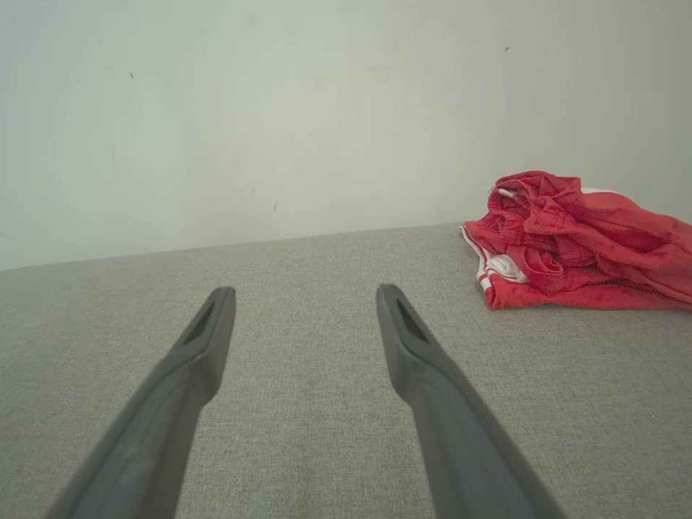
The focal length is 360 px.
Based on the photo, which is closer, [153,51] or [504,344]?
[504,344]

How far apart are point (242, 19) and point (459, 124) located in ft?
1.201

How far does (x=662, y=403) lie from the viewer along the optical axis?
0.218m

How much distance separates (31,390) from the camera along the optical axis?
0.251 meters

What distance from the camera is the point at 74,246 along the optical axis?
67.8 cm

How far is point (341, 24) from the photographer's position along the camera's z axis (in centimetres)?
53.8

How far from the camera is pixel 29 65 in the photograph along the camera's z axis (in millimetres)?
548

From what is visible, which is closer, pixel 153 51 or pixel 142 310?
pixel 142 310

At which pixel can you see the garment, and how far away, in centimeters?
(584, 246), 28.9 centimeters

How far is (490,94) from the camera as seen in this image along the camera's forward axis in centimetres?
57.7

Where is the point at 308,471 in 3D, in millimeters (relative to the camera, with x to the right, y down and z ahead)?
(-21, 121, 191)

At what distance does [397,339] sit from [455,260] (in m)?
0.314

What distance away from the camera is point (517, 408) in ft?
0.725

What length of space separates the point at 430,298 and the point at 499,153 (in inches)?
15.45

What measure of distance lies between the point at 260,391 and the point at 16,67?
71.0 centimetres

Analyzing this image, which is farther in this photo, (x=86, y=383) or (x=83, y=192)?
(x=83, y=192)

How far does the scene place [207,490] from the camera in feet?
0.605

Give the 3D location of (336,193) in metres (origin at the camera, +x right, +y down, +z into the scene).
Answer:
(-0.018, -0.116, 0.637)
